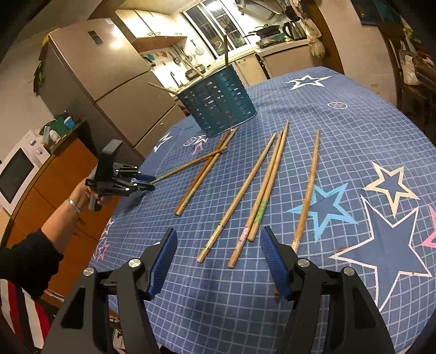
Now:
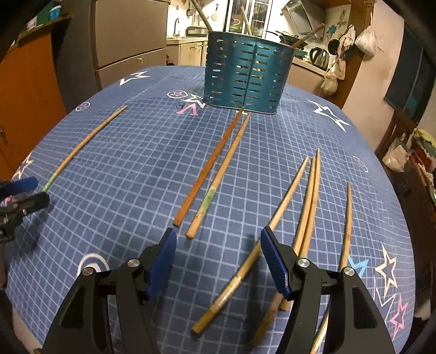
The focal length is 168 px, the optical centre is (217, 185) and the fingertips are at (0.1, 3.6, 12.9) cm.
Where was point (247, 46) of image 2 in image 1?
[201, 89]
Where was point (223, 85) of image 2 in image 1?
[207, 121]
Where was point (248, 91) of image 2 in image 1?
[224, 114]
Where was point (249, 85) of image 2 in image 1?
[222, 110]
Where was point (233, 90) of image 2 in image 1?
[216, 120]
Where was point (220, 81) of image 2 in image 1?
[204, 120]
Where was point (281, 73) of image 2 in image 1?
[235, 87]
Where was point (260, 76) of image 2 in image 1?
[223, 100]
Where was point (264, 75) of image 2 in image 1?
[224, 97]
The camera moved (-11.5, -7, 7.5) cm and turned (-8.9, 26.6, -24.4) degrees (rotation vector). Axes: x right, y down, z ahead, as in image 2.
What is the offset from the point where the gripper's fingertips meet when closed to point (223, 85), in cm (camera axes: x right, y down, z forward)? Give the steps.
Same point in image 1: (207, 121)
Lens distortion: large, but it mostly cancels out here
With the camera's turn undone = (207, 121) rotated by (8.9, -26.6, 24.4) degrees = (160, 64)
Disparity in x = 160 − 223 = -63 px
Pixels from centre = 160 − 217 = -57 px
Depth = (focal length × move right − pixels from centre × move ahead) ÷ disparity = (168 × (-11.5) − (-57) × 7.5) ÷ (-63) = (-1932 − (-427.5)) ÷ (-63) = -1504.5 ÷ (-63) = 23.9 cm
Right of the camera ≈ 0.9 cm
Down from the camera ≈ -16.4 cm
From the fingertips = (right, down, depth) − fingertips = (0.9, -16.4, 23.9) − (0.1, 3.6, 12.9) = (0.8, -20.0, 11.0) cm
Is that point where the fingertips would close? no
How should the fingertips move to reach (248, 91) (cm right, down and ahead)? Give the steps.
Same point in image 1: (224, 114)
Lens distortion: large, but it mostly cancels out here
With the camera's turn undone = (224, 114) rotated by (8.9, -26.6, 24.4) degrees = (182, 70)
Disparity in x = 182 − 248 = -66 px
Pixels from centre = 182 − 217 = -35 px
Depth = (focal length × move right − pixels from centre × move ahead) ÷ disparity = (168 × (-11.5) − (-35) × 7.5) ÷ (-66) = (-1932 − (-262.5)) ÷ (-66) = -1669.5 ÷ (-66) = 25.3 cm
Right of the camera ≈ 5.4 cm
Down from the camera ≈ -16.1 cm
From the fingertips = (right, down, depth) − fingertips = (5.4, -16.1, 25.3) − (0.1, 3.6, 12.9) = (5.3, -19.7, 12.4) cm
Is that point where the fingertips would close? no
